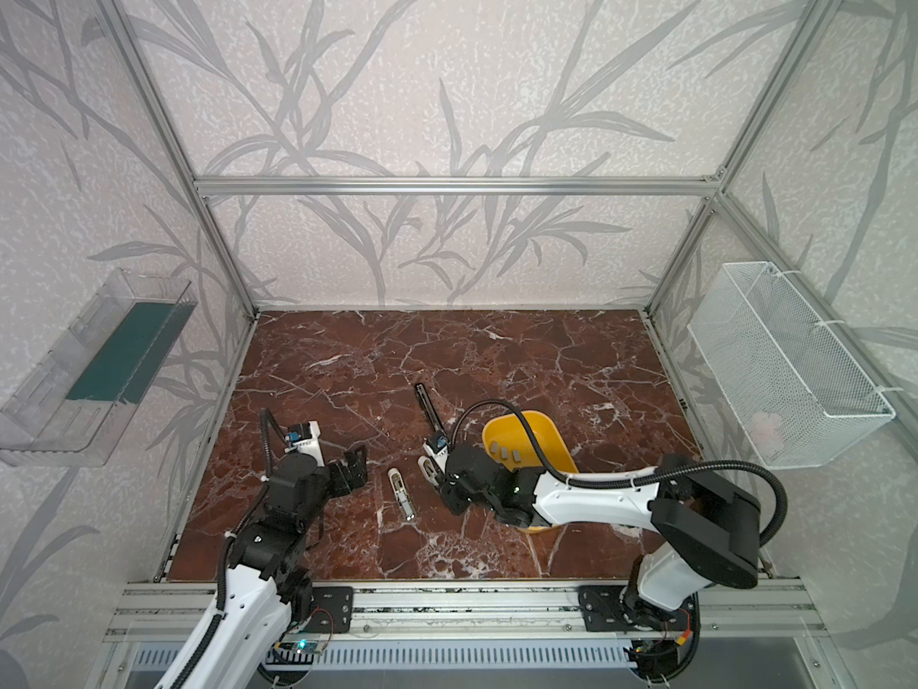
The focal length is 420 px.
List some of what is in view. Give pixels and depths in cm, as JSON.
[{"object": "black stapler", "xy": [424, 399], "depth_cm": 101.7}, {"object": "aluminium frame crossbar", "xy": [204, 185], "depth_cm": 95.1}, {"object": "white wire mesh basket", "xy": [793, 409], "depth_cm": 77.4}, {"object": "aluminium base rail", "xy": [136, 612], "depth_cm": 76.7}]
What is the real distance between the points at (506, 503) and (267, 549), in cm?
34.5
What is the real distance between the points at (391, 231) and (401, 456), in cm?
56.2
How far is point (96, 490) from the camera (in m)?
0.721
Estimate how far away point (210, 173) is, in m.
0.952
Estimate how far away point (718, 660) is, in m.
0.716
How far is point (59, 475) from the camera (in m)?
0.651
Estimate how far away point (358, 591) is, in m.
0.786
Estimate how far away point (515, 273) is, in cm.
119.8
